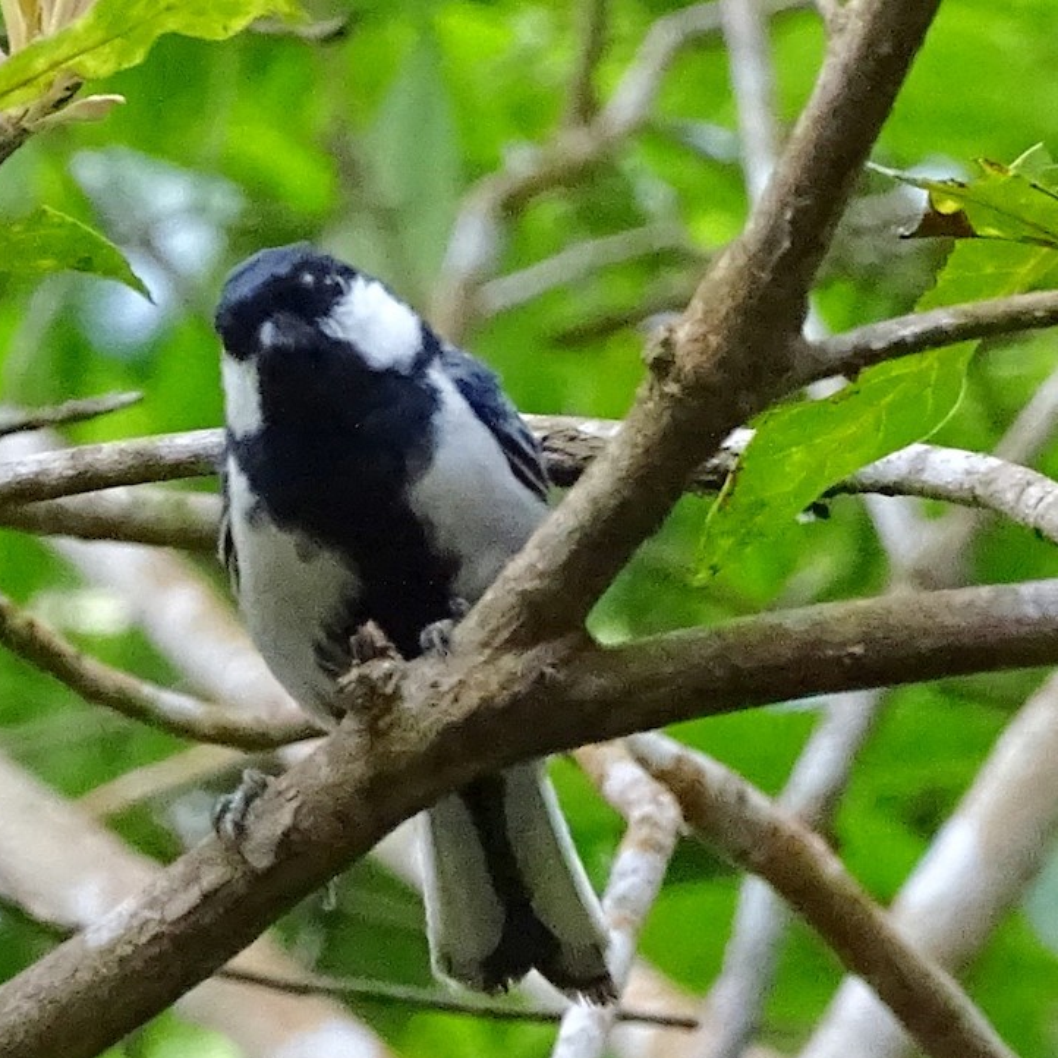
What's the end-to-end length of the bird near (x=405, y=560) in centimetres?

Looks like 15.0 cm.

gripper aperture needed for the bird near (x=405, y=560) in centimetres?

roughly 6.1 cm

Give the depth of the bird near (x=405, y=560) relative to the camera. (Unit: centimetres)

I'd estimate 58.6 cm.

